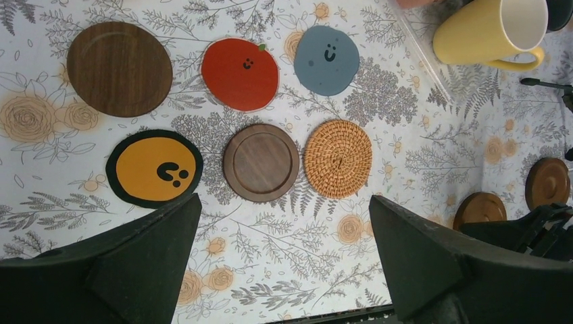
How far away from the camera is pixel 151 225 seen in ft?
0.32

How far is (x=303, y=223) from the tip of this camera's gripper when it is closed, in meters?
0.22

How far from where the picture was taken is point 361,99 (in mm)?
378

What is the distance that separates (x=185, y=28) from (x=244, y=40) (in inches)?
2.45

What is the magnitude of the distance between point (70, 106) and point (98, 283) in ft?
0.88

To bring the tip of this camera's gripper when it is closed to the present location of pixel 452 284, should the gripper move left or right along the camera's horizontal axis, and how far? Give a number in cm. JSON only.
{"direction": "right", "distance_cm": 4.5}

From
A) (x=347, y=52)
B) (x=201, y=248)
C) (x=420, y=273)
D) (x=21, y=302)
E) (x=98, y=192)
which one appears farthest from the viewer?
(x=347, y=52)

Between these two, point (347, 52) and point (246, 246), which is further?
point (347, 52)

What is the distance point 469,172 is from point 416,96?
0.16 m

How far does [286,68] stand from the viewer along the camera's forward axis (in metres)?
0.34

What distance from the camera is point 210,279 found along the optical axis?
32.6 cm

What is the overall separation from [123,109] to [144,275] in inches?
9.33

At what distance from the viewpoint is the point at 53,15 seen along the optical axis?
260mm

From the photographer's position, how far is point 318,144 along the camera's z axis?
0.35 metres

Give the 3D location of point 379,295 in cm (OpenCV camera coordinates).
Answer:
(13.0, 18.6, 41.1)

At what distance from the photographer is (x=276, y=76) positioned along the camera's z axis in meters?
0.33

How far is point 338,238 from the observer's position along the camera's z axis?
1.250ft

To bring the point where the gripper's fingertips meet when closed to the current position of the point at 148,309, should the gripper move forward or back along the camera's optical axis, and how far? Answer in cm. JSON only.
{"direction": "back", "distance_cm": 5.4}

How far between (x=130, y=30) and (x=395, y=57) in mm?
320

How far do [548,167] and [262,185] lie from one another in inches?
20.63

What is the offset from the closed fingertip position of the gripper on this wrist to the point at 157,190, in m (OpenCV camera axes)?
(-0.132, 0.007, 0.149)

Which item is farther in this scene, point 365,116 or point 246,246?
point 365,116

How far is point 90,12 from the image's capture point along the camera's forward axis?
27.0 cm

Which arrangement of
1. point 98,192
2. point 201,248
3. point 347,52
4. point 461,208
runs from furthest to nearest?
point 461,208, point 347,52, point 201,248, point 98,192

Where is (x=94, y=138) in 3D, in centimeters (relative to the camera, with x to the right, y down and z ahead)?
(-18.7, -2.6, 27.8)

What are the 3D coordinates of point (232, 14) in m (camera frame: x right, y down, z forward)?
(-0.061, -0.164, 0.314)

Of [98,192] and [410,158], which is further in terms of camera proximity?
[410,158]
